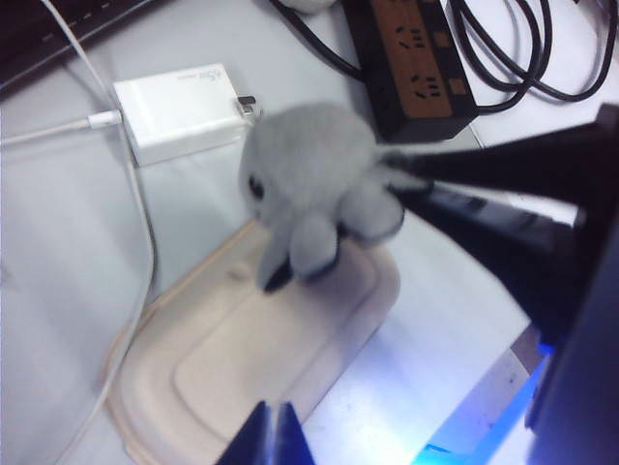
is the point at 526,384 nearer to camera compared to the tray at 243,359 No.
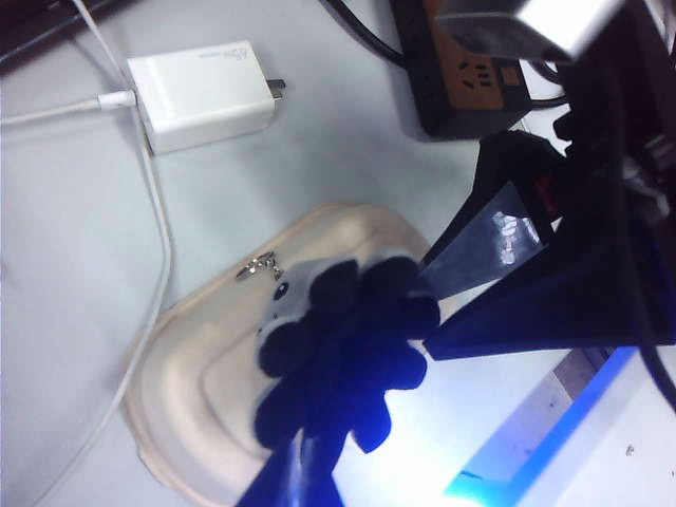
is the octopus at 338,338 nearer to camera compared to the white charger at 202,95 Yes.
